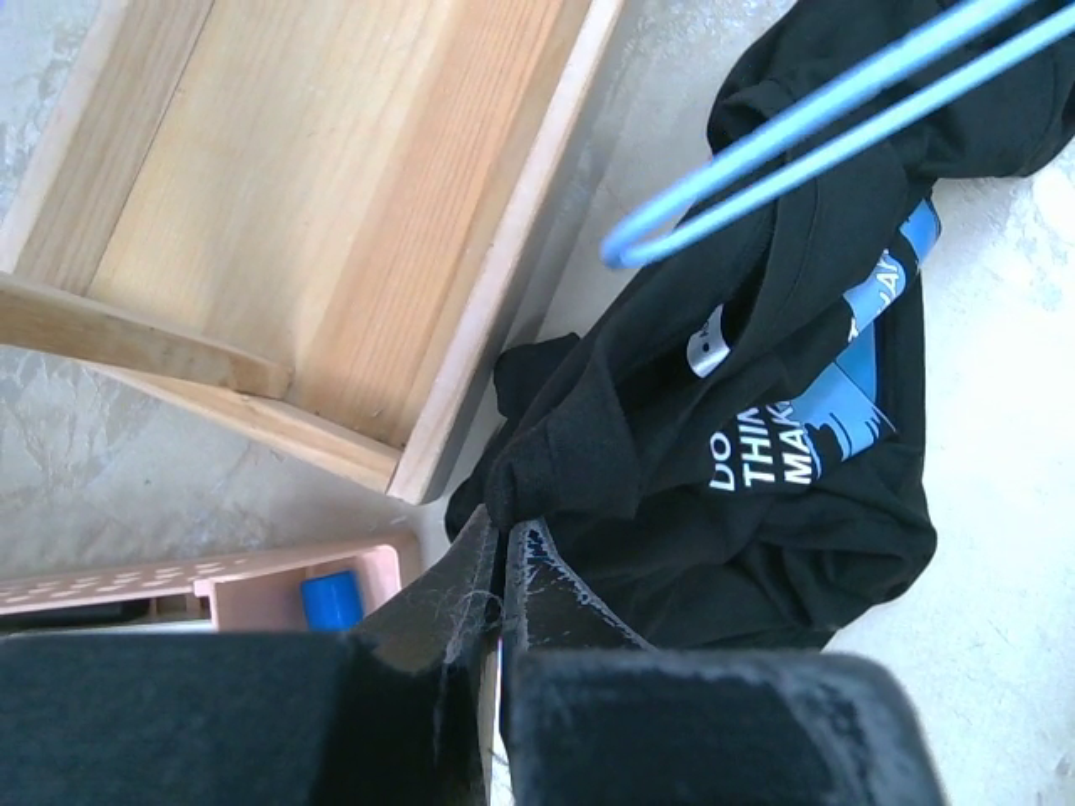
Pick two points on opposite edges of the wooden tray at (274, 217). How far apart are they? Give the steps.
Physical size ≈ 23.4 cm
Opposite edges: (71, 77), (521, 254)
Size in pixels = √((521 − 71)² + (254 − 77)²) = 484 px
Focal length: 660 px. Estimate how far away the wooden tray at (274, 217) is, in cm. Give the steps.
Distance = focal length × physical size / size in pixels = 660 × 23.4 / 484 = 31.9 cm
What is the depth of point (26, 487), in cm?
35.2
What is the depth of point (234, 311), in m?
0.347
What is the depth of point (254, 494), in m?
0.347
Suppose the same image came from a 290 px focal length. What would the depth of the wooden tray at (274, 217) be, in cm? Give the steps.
Distance = focal length × physical size / size in pixels = 290 × 23.4 / 484 = 14.0 cm
